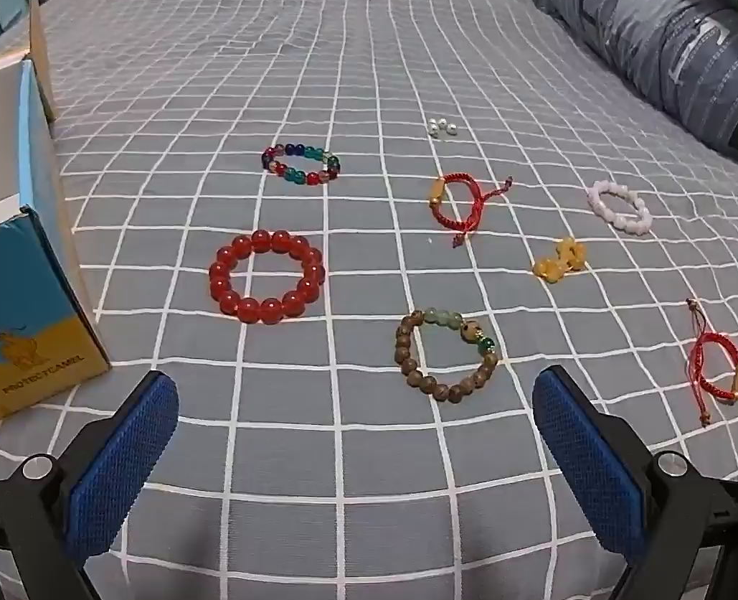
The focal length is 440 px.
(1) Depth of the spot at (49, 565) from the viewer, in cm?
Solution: roughly 4.4 centimeters
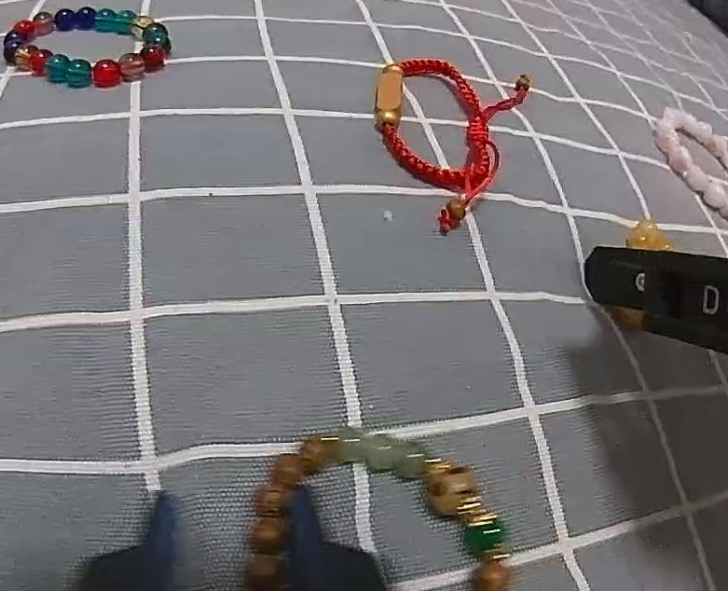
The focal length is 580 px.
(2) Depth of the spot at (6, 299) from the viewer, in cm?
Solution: roughly 12.4 centimeters
